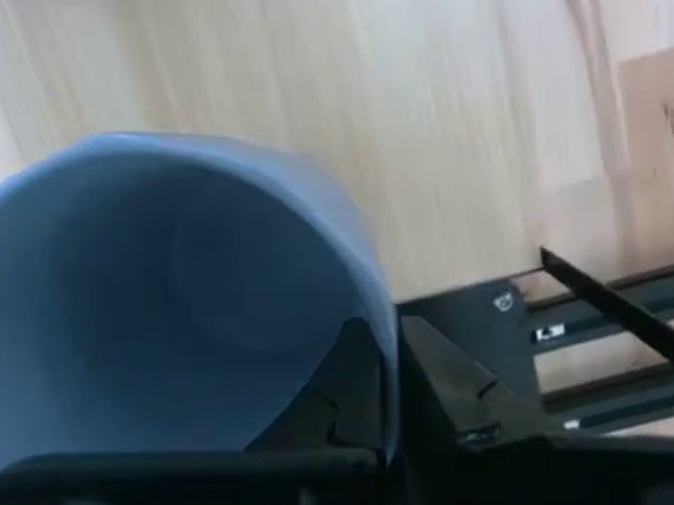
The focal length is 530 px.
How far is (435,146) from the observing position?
214 mm

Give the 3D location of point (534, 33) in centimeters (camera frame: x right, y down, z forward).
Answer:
(9.2, -10.3, 24.8)

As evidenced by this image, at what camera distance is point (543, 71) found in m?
0.25

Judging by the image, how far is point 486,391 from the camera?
2.86 inches

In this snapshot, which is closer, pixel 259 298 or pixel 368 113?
pixel 259 298

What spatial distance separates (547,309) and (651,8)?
0.15 m

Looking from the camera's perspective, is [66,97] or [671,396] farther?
[671,396]

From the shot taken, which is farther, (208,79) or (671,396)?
(671,396)

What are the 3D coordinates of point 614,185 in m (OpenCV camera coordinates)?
(0.139, -0.034, 0.267)

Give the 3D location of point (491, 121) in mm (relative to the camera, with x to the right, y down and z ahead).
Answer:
(61, -52, 212)

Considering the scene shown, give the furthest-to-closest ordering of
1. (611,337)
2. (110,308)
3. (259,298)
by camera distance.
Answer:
(611,337) > (259,298) > (110,308)

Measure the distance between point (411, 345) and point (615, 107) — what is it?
8.84 inches

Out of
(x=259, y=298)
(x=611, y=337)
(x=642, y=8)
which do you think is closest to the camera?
(x=259, y=298)

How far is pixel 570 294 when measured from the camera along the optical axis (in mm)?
278

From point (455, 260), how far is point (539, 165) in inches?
3.05

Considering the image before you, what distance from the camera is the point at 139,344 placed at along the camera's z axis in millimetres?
148

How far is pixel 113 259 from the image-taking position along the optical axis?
0.14m

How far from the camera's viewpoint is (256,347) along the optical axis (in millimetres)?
166

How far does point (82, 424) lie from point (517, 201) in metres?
0.18

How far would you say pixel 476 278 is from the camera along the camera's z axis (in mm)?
229

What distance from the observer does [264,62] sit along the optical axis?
204mm

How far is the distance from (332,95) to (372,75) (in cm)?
1.7

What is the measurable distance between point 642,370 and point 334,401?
26.5 centimetres
